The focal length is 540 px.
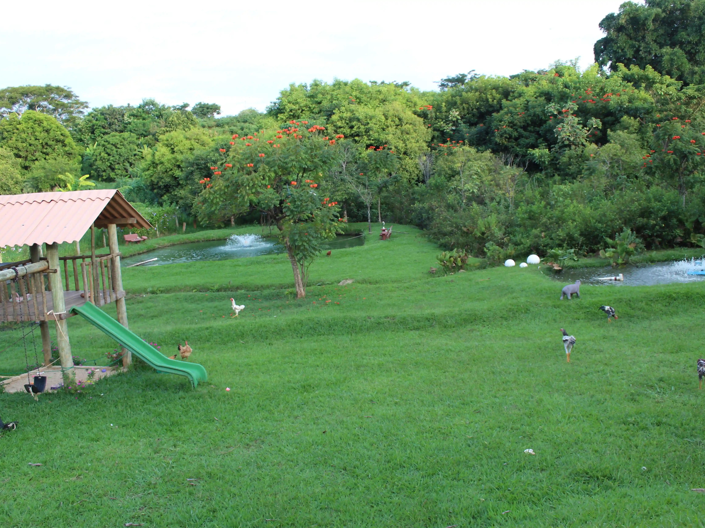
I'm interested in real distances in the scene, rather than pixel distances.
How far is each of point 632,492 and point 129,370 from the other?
6989mm

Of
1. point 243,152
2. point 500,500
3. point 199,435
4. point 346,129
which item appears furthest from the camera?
point 346,129

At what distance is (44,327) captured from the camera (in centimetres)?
877

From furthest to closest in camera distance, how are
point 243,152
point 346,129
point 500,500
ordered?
point 346,129 > point 243,152 > point 500,500

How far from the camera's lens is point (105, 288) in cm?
889

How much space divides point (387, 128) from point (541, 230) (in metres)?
15.6

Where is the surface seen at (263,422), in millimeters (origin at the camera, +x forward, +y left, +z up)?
(6305, 1037, -1848)

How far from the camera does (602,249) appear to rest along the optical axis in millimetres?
14692

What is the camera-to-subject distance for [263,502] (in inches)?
181

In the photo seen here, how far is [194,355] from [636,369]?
7.15 meters

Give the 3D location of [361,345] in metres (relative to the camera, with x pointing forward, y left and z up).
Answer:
(9.64, -0.17, -1.45)

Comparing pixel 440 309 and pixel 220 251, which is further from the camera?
pixel 220 251

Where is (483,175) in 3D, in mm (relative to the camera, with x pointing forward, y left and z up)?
(22199, -5426, 3667)

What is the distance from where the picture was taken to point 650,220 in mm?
14920

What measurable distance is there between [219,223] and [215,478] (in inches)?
528

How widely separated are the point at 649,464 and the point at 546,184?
19.4 m

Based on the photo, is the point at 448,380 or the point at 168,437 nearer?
the point at 168,437

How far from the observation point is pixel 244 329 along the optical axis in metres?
10.9

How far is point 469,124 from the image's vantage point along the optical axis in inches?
1275

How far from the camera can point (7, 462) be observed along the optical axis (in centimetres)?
555

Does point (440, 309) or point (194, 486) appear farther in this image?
point (440, 309)

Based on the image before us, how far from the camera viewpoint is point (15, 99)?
48572 mm

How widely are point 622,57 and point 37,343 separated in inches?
1158
